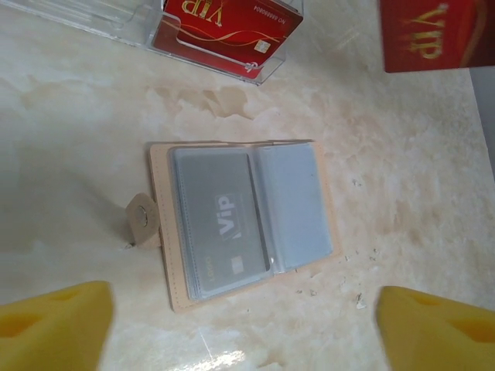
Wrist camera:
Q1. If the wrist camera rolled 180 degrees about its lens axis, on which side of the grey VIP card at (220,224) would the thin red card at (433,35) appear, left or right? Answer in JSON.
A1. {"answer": "left"}

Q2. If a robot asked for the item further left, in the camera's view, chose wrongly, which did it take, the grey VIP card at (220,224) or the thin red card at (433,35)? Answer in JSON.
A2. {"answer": "the thin red card"}

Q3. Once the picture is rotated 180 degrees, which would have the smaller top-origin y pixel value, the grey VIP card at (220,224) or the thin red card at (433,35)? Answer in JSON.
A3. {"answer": "the grey VIP card"}

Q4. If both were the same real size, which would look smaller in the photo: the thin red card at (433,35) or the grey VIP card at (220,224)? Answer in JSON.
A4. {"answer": "the grey VIP card"}

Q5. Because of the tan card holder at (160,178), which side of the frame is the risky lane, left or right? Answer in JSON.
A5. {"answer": "left"}

